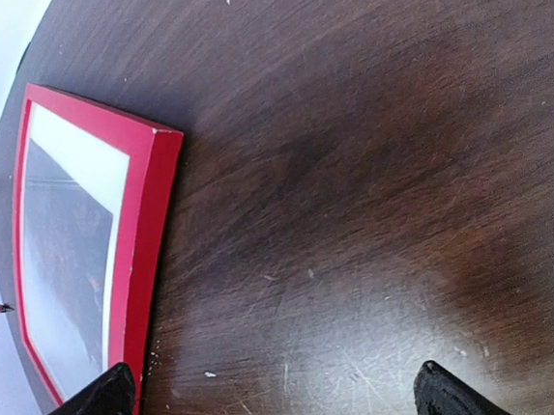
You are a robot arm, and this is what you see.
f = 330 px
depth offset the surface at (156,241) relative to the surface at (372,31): 0.071 metres
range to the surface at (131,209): 0.185 metres
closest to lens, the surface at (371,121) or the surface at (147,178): The surface at (371,121)
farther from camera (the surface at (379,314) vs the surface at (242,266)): The surface at (242,266)
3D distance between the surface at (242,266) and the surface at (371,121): 0.098 metres
